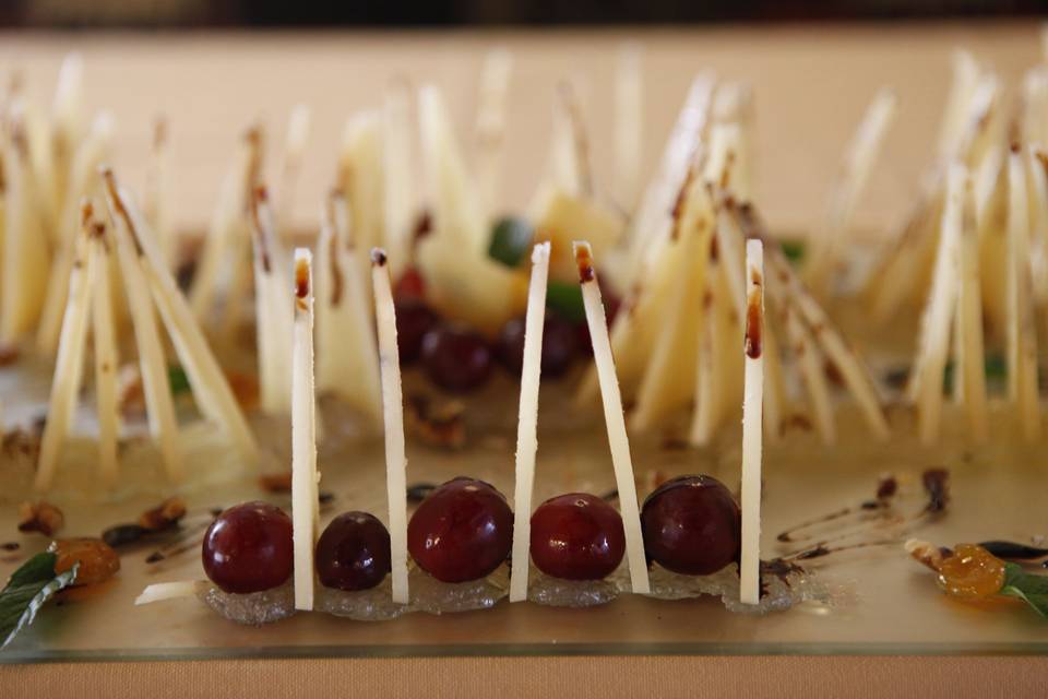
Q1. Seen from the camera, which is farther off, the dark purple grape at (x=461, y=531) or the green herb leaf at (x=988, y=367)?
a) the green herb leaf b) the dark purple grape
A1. a

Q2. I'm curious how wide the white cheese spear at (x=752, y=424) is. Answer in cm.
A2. 0.4 cm

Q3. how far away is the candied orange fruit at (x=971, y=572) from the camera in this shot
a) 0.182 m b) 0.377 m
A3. b

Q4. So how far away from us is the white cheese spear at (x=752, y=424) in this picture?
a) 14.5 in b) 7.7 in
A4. a

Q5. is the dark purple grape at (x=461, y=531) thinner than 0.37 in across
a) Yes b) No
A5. b

